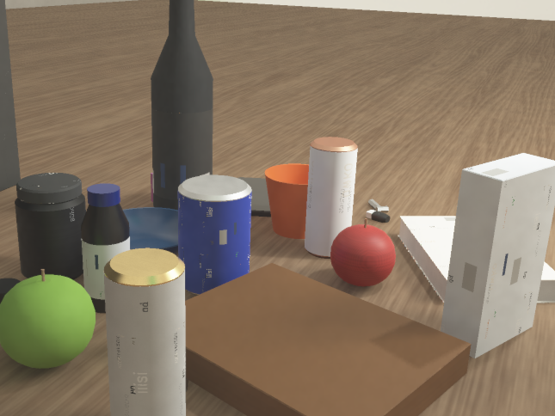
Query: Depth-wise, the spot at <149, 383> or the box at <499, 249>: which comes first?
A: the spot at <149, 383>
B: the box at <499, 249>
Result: A
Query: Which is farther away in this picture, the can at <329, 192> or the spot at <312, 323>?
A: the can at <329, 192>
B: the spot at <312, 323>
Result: A
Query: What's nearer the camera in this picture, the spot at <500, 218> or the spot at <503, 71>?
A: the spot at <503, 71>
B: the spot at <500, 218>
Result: B
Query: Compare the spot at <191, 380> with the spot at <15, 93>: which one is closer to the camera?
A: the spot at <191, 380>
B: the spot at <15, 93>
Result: A
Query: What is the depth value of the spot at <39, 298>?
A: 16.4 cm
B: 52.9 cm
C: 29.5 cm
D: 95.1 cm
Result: B
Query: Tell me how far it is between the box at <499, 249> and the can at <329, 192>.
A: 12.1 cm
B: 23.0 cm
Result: B
